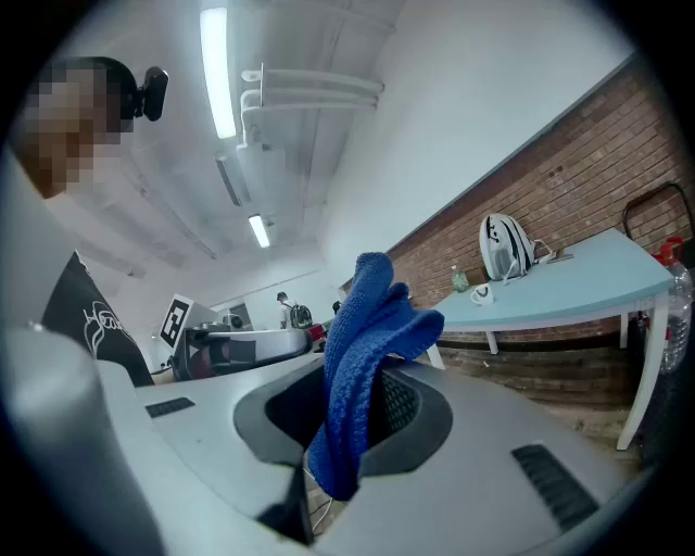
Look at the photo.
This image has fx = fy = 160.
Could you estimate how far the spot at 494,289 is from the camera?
roughly 2.6 ft
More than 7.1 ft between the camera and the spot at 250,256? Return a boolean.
true
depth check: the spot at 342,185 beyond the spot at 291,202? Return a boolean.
false
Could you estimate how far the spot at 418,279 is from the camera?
roughly 6.4 ft
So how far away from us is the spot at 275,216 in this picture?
roughly 10.3 ft
